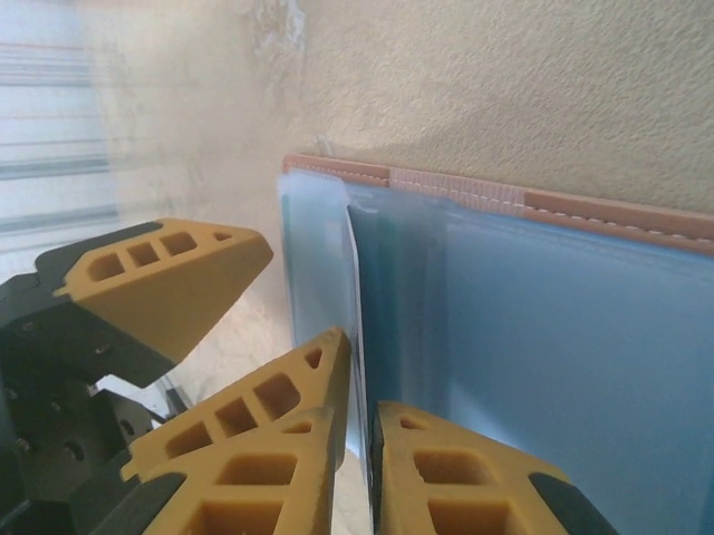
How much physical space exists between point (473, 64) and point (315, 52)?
64 mm

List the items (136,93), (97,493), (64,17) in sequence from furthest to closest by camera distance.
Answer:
(64,17) → (136,93) → (97,493)

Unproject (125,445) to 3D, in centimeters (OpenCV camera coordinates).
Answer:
(-7.5, 5.9, 14.3)

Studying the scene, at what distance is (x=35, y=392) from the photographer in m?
0.12

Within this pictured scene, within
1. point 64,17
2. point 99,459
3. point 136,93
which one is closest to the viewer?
point 99,459

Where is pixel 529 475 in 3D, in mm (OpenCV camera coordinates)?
(25, 30, 63)

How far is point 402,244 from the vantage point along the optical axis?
0.379 feet

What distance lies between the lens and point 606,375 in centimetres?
8.0

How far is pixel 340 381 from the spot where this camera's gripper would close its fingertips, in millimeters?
22

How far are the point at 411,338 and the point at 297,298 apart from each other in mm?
63

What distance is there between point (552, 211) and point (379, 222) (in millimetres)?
48

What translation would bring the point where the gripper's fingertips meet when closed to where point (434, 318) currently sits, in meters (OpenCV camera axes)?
(0.020, -0.020, 0.020)

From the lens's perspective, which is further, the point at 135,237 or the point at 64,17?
the point at 64,17

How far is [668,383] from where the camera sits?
0.07 metres

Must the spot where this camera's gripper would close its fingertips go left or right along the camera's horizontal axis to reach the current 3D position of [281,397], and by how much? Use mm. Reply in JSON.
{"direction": "left", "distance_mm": 20}

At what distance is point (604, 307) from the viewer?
7.8 centimetres

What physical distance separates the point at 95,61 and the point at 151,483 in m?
0.57

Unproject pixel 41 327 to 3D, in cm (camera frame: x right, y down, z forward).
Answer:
(-9.3, 1.9, 12.9)

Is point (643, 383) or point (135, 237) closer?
point (643, 383)

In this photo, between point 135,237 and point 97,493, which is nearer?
point 97,493

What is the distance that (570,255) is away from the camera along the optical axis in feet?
0.27

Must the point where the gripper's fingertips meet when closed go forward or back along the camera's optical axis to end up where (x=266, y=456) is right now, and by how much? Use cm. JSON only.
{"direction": "back", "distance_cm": 2.2}

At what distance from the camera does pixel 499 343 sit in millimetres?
99

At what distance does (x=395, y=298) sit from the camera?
11.9cm

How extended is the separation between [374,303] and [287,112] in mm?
81

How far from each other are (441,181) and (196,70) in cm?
17.9

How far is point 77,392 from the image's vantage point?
0.468ft
